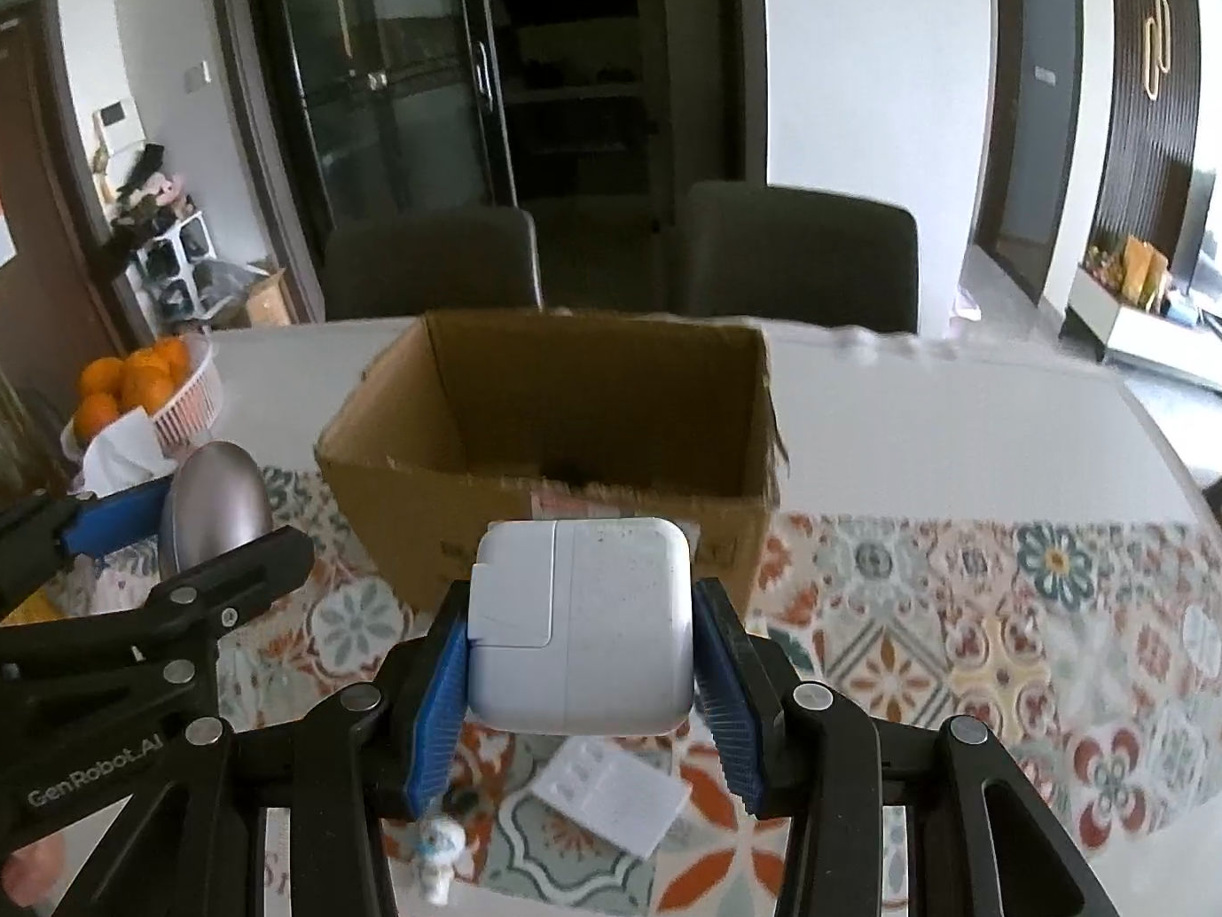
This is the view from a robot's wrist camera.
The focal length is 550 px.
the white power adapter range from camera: 10.0cm.
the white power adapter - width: 4.4cm.
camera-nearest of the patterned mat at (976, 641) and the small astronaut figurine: The small astronaut figurine.
